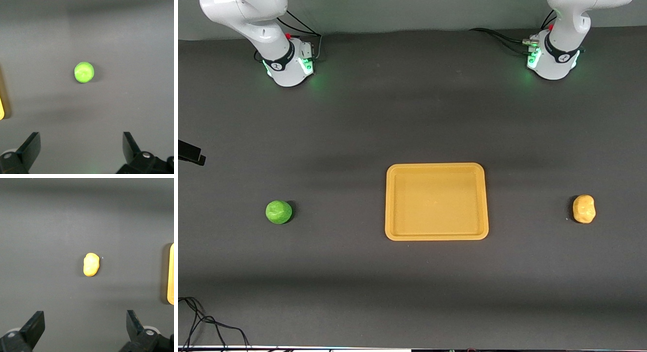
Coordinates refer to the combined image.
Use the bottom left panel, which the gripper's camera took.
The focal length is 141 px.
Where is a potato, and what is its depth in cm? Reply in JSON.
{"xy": [91, 265], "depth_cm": 54.2}
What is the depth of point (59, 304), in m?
0.62
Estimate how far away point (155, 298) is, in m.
0.61
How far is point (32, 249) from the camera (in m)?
0.59
